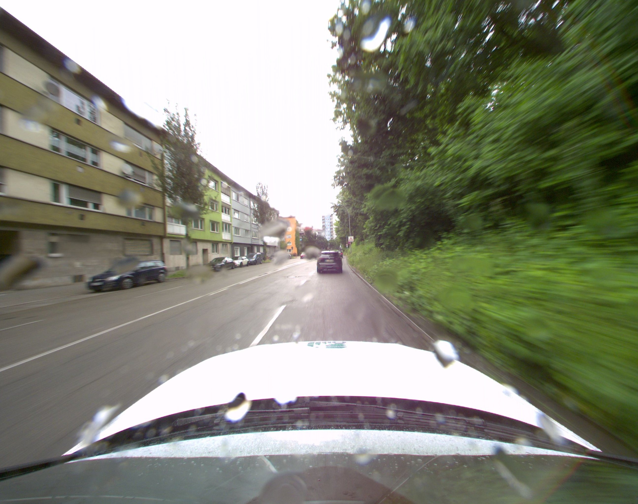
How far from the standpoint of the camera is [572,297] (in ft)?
7.74

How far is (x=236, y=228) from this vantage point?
39831mm

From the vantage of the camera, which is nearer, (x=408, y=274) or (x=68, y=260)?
(x=408, y=274)

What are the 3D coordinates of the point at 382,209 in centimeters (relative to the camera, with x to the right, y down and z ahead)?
(275, -189, 1103)

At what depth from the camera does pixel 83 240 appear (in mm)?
15212

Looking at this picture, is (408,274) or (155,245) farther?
(155,245)

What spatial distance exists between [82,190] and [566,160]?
22.3 meters

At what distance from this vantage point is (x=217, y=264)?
77.7ft

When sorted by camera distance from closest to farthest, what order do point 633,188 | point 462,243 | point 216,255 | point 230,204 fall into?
point 633,188 → point 462,243 → point 216,255 → point 230,204

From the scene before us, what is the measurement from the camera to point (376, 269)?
10442mm

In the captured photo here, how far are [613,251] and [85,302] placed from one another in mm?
13776

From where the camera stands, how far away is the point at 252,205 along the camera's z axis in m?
47.8

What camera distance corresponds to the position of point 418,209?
9.88m

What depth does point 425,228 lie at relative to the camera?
10.8 metres

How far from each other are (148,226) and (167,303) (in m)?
16.7

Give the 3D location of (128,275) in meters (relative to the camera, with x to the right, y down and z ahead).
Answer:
(-10.56, 1.31, 12.93)

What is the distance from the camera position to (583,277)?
238 centimetres

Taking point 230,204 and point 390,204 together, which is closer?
point 390,204

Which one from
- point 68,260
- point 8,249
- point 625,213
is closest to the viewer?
point 625,213

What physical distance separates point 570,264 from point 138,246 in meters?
24.9

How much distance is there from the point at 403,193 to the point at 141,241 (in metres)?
21.4

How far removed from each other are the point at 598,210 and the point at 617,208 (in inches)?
18.0

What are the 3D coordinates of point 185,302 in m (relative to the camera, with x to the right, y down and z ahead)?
(-4.32, 1.60, 7.51)
